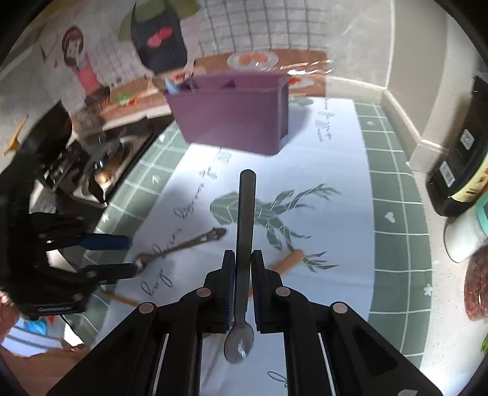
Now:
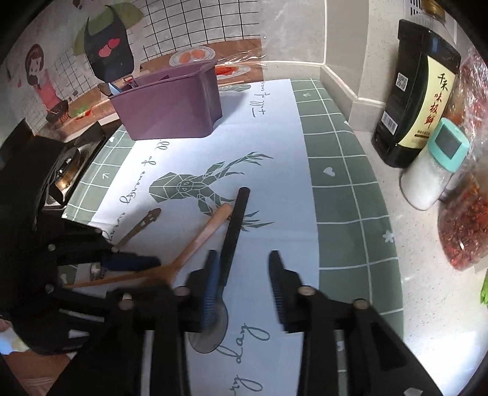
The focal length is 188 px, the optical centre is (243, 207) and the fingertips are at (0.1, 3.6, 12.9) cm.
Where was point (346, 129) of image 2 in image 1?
[407, 170]
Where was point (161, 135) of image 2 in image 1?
[221, 144]
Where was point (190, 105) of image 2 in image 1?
[261, 120]
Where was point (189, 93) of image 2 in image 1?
[263, 108]
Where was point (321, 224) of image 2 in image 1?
[378, 270]
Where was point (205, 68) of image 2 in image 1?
[280, 85]
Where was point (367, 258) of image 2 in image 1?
[408, 307]
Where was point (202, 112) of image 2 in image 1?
[273, 130]
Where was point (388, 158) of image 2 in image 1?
[438, 206]
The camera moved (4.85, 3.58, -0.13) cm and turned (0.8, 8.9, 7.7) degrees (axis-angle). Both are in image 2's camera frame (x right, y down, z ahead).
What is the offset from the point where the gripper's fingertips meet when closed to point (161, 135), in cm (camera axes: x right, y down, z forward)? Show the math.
Match in image 1: (221, 144)
Lens distortion: too large to triangulate
Depth by eye ≈ 28.4 cm
Right of the camera ≈ -14.1 cm
Down from the camera ≈ -12.3 cm
Offset = (right, down, depth) - fingertips = (-14.1, -12.3, 28.4) - (0.1, 3.6, 12.9) = (-14.2, -15.9, 15.5) cm
Between the fingers? no
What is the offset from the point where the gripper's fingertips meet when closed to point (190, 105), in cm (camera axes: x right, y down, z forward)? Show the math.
Match in image 1: (261, 120)
Lens distortion: too large to triangulate
Depth by eye ≈ 22.6 cm
Right of the camera ≈ -7.3 cm
Down from the camera ≈ -14.2 cm
Offset = (right, down, depth) - fingertips = (-7.3, -14.2, 22.6) - (0.1, 3.6, 12.9) = (-7.4, -17.8, 9.7) cm
Between the fingers? no
